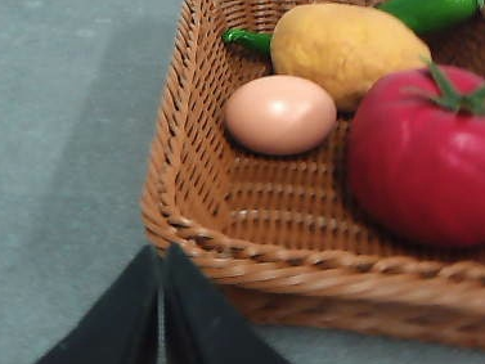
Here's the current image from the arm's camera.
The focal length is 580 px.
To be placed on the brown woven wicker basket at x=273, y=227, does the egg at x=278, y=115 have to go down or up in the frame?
Down
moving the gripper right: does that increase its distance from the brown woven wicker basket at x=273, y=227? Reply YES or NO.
NO
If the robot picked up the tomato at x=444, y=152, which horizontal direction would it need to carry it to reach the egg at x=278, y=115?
Left
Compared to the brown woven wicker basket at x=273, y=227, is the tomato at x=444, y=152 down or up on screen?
Up
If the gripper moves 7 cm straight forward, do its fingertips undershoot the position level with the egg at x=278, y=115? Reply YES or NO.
YES
